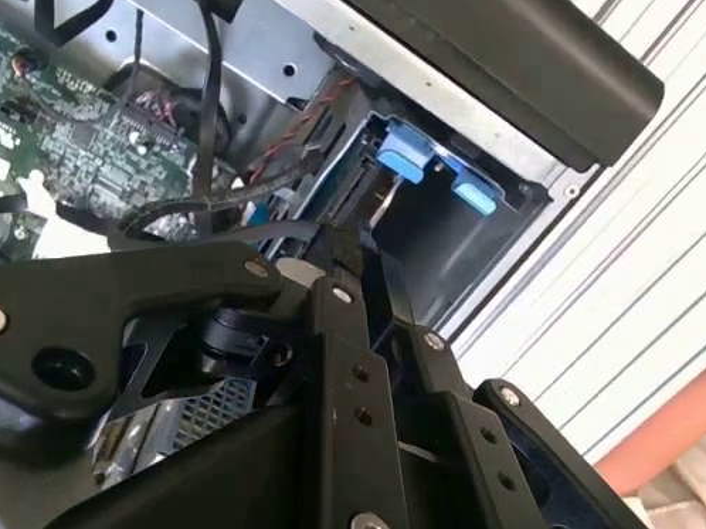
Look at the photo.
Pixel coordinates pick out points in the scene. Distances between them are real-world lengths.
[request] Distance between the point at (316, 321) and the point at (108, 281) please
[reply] ~0.037 metres
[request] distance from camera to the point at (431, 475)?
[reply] 0.087 metres or so.
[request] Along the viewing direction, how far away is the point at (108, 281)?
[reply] 0.083 metres, roughly.
